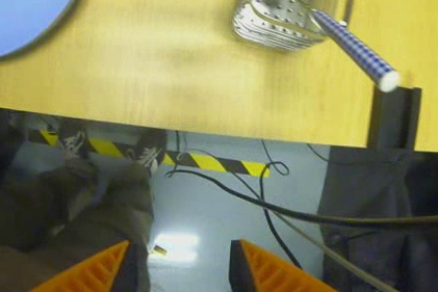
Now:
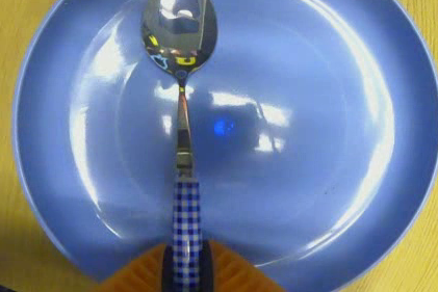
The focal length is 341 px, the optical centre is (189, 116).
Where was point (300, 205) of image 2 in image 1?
[28, 11]
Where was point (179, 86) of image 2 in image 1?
out of view
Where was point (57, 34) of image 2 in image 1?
out of view
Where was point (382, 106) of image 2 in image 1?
out of view
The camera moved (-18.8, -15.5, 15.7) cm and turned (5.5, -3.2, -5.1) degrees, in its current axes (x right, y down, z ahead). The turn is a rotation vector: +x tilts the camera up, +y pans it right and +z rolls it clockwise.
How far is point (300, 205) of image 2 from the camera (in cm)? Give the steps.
Match in image 1: (28, 11)
Lens distortion: too large to triangulate
Depth by eye ≈ 16.0 cm
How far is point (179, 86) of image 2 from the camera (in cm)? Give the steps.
Match in image 1: out of view, so can't triangulate
Depth by eye ≈ 16.0 cm
